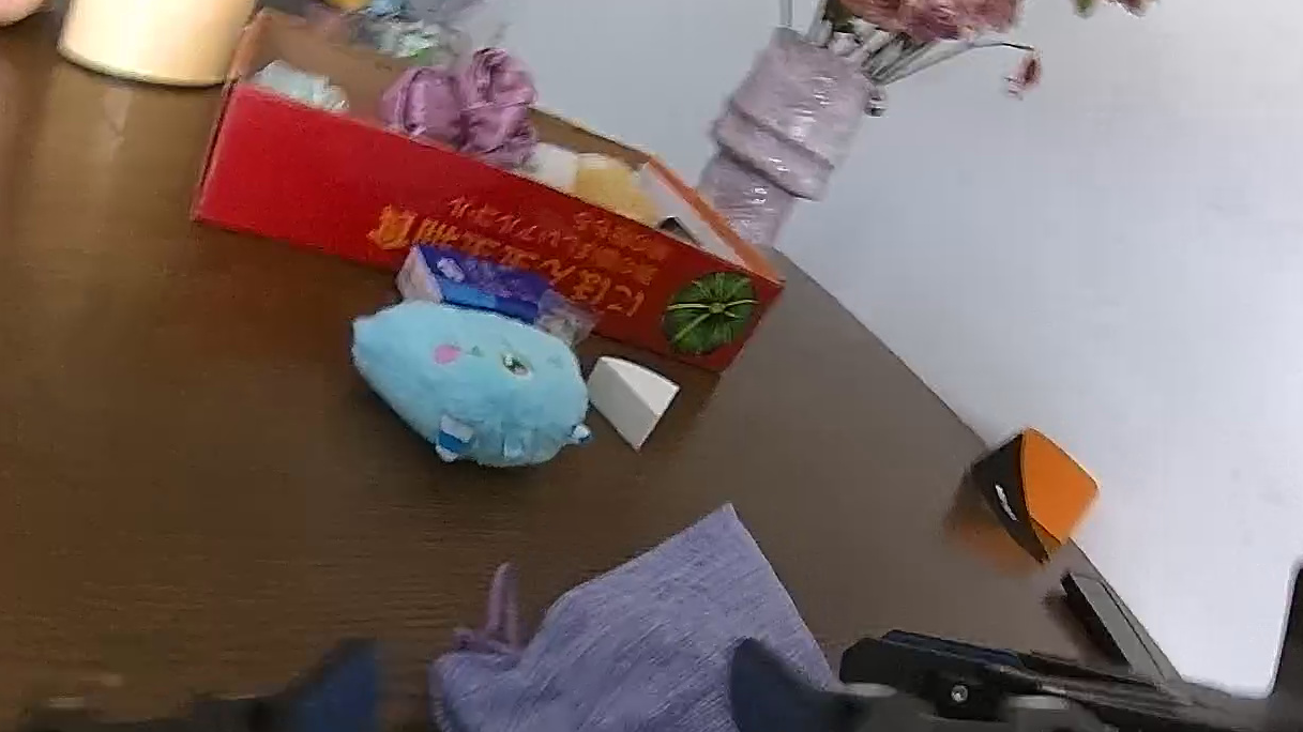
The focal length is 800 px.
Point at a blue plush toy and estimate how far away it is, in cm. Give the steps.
Location: (495, 391)
Edges: (358, 371), (587, 399)
Span in the image = √((587 − 358)² + (399 − 371)²) = 231 px
Actual span ≈ 8.7 cm
Depth = focal length × actual span / span in the image = 800 × 8.7 / 231 = 30.1 cm
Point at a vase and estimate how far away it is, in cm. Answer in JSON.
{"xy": [786, 124], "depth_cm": 71.8}
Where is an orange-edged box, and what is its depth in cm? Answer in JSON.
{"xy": [339, 183], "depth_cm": 34.5}
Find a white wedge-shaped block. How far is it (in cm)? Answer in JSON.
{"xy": [631, 395], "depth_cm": 36.1}
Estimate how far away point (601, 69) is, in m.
1.48
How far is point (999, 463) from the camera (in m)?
0.60
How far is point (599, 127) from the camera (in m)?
1.46
